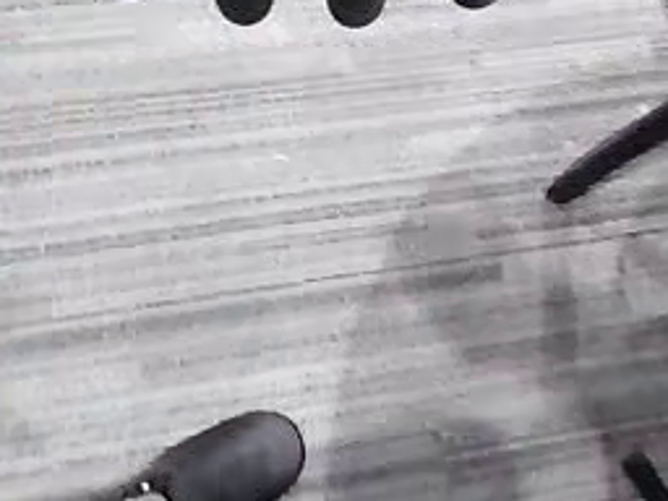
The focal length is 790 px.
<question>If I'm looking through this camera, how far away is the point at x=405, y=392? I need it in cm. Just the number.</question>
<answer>59.2</answer>
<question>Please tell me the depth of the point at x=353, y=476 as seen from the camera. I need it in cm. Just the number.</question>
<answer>57.3</answer>
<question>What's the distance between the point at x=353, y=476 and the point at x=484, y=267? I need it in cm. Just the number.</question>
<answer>18.7</answer>
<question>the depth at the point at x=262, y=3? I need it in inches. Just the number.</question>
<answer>7.2</answer>
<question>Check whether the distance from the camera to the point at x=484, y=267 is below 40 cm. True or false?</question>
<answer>False.</answer>
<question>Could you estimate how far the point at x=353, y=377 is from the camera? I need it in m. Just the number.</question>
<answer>0.590</answer>
